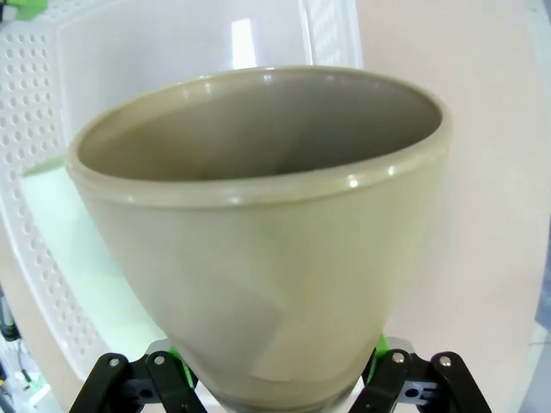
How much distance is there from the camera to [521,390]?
0.822ft

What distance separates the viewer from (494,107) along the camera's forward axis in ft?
0.63

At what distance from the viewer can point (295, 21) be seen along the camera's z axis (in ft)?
0.62

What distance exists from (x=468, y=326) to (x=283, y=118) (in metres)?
0.25

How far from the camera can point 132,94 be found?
8.20 inches

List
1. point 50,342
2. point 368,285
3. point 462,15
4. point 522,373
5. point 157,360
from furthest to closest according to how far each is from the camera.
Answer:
point 50,342 > point 522,373 > point 462,15 > point 157,360 > point 368,285

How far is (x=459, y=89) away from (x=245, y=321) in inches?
8.77

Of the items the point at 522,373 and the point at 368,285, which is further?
the point at 522,373

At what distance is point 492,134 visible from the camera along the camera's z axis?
0.647 feet

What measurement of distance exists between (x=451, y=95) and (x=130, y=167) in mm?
214

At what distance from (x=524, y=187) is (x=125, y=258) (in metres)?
0.28

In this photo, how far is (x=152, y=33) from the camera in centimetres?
19.7

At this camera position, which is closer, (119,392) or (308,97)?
(119,392)

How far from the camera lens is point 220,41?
19.6cm

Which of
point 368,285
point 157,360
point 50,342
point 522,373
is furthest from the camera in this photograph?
point 50,342

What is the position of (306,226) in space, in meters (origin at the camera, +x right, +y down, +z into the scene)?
(0.004, 0.002, 0.050)

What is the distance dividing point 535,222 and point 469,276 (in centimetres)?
8.2

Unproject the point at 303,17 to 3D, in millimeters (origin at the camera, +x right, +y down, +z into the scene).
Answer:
(17, -139, 189)

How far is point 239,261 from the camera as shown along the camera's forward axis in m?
0.05

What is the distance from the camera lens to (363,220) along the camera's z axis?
0.172ft

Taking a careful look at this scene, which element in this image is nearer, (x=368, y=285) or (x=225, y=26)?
(x=368, y=285)

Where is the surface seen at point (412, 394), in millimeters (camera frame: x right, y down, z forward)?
(45, 60, 87)

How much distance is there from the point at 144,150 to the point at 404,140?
85 mm
